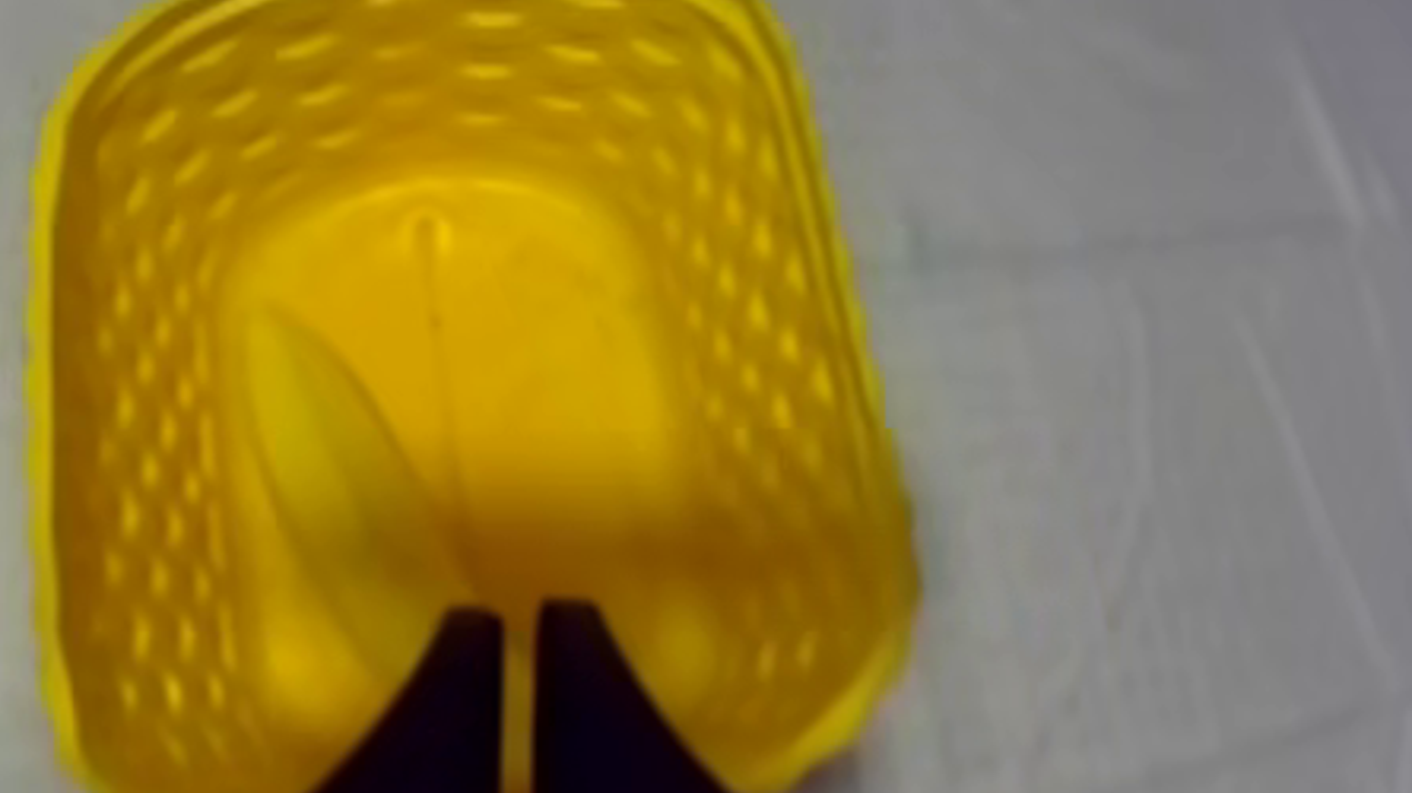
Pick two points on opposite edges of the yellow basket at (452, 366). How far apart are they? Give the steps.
Real size ≈ 17.8 cm
Opposite edges: (31, 436), (867, 372)
Size in pixels = √((867 − 31)² + (436 − 372)²) = 838 px
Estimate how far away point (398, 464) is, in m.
0.35
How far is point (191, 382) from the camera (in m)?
0.33
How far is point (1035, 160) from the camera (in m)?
0.39
